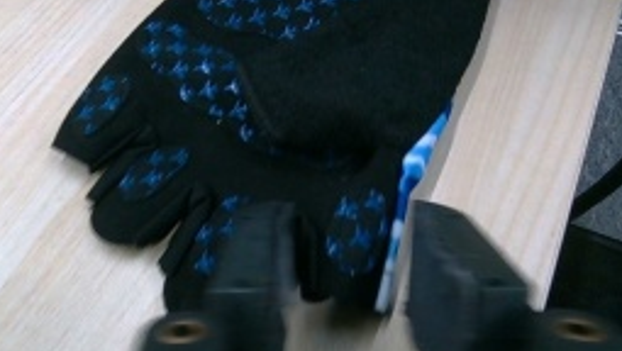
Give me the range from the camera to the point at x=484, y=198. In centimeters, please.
13 centimeters from the camera.
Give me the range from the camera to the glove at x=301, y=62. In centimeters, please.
12 centimeters from the camera.
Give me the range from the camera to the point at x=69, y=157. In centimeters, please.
13 centimeters from the camera.
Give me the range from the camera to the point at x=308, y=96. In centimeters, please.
11 centimeters from the camera.
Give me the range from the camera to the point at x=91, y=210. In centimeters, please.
12 centimeters from the camera.
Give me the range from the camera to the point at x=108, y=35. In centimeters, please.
16 centimeters from the camera.
